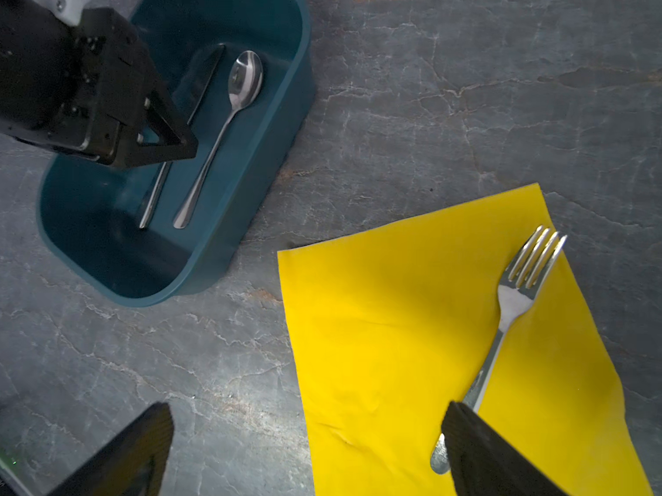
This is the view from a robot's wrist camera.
For the silver fork at (518, 307) to end up at the yellow paper napkin at (381, 339), does it shift right or left?
Left
Along the horizontal axis of the image, is the yellow paper napkin at (381, 339) left or right of the teal tub at (281, 149)?
Right
Picture-wise, is the teal tub at (281, 149) up or down from the silver fork at (518, 307)?
Up
On screen, is the yellow paper napkin at (381, 339) positioned down or up compared with the teal tub at (281, 149)?
Down
